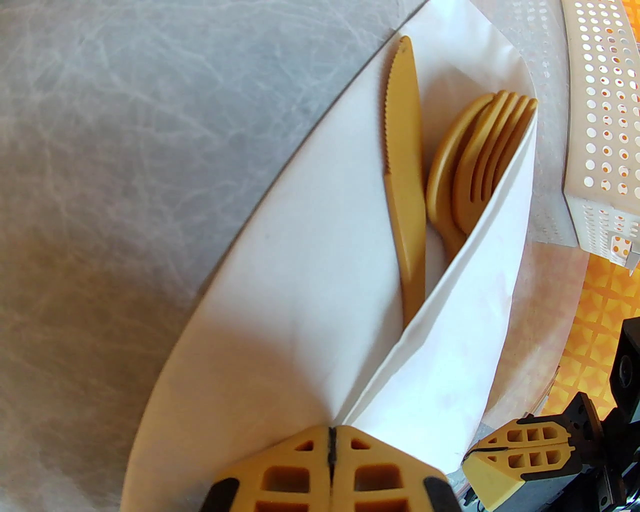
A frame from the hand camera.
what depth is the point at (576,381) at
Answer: 516 millimetres
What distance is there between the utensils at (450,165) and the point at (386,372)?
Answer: 61 millimetres
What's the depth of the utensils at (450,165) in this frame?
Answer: 84 millimetres
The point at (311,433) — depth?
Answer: 81 millimetres
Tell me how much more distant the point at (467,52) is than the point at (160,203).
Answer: 39 millimetres
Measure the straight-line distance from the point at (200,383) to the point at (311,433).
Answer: 35 millimetres
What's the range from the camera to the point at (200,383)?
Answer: 62 millimetres
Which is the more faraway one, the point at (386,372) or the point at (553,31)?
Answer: The point at (553,31)
